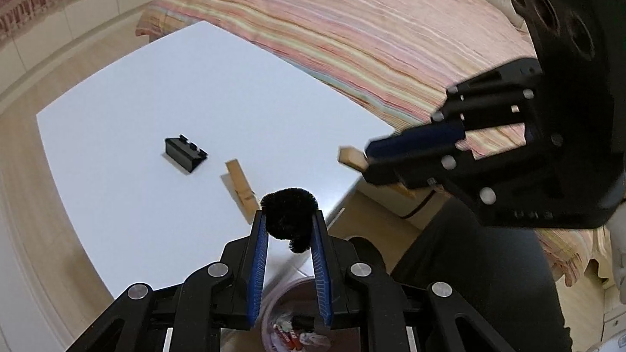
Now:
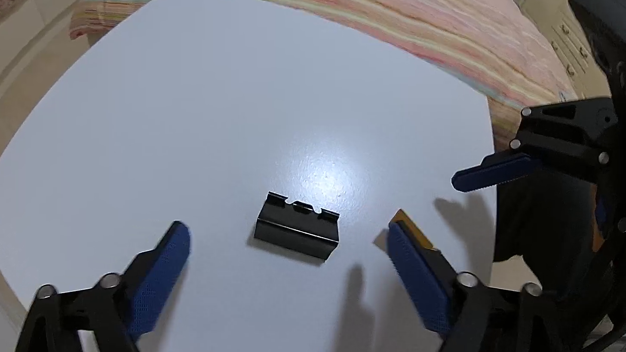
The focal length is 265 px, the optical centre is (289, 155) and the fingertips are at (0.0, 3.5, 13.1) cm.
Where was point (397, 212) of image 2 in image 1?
[232, 159]
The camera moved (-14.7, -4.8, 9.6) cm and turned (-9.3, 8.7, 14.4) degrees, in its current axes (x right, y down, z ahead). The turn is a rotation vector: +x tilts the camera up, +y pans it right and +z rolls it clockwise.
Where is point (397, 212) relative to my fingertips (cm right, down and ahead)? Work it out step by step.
Match in image 1: (232, 159)
Lens distortion: small
Without the rotation = (232, 159) rotated by (9.3, -8.7, -14.4) degrees = (185, 135)
Shift in x = 185 − 397 = -212 px
Pixels from centre = 185 − 289 = -104 px
Depth = (focal length × move right − pixels from centre × move ahead) / shift = (265 × (-14.7) − (-104) × 9.6) / (-212) = (-3895.5 − (-998.4)) / (-212) = -2897.1 / (-212) = 13.7 cm
Right of the camera ≈ 6.0 cm
Down from the camera ≈ 3.2 cm
From the fingertips = (right, down, depth) − fingertips = (6.0, 3.2, 13.7) − (0.0, 3.5, 13.1) = (6.0, -0.3, 0.6) cm
Would closing now pinch that exact spot? no
